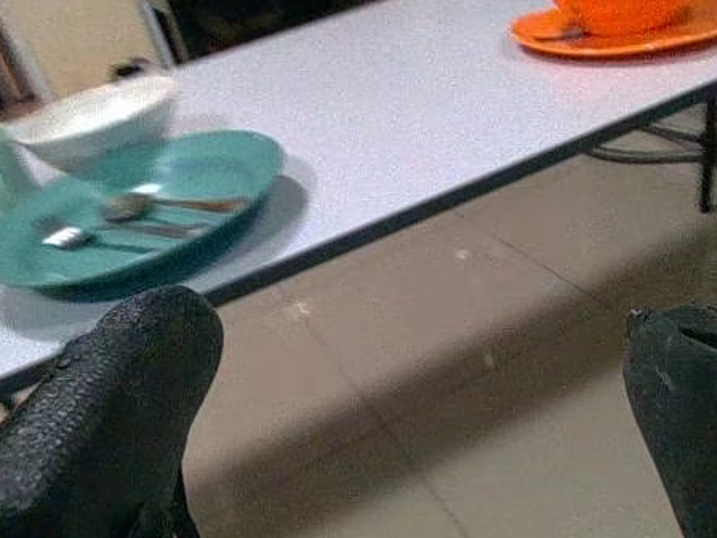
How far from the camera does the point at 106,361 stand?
7.3cm

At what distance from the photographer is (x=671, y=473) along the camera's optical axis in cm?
8.9

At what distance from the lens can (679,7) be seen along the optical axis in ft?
1.933

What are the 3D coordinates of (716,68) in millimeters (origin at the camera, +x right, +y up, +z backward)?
(281, 158, -508)

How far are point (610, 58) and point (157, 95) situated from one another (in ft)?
1.347

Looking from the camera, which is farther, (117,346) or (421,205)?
(421,205)

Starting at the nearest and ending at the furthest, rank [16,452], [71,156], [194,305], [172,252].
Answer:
[16,452] → [194,305] → [172,252] → [71,156]

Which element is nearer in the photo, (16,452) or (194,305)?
(16,452)

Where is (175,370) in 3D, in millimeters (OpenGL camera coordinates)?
(-23, -13, -84)

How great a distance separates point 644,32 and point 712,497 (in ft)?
2.012

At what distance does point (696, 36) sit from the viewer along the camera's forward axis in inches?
21.56

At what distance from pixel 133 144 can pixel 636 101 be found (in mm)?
406

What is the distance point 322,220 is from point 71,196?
0.217 m

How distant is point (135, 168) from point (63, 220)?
0.243 feet

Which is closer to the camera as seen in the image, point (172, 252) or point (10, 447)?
point (10, 447)

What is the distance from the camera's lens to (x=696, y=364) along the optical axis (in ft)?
0.264

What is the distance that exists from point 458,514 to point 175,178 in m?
0.721

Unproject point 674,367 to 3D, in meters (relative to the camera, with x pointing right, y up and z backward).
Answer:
(0.042, -0.013, -0.085)

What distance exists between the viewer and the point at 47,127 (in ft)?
1.962

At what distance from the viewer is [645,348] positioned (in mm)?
94

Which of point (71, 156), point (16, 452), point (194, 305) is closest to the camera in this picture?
point (16, 452)

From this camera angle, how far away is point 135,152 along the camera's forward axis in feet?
1.790

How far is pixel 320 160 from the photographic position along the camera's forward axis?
1.726ft
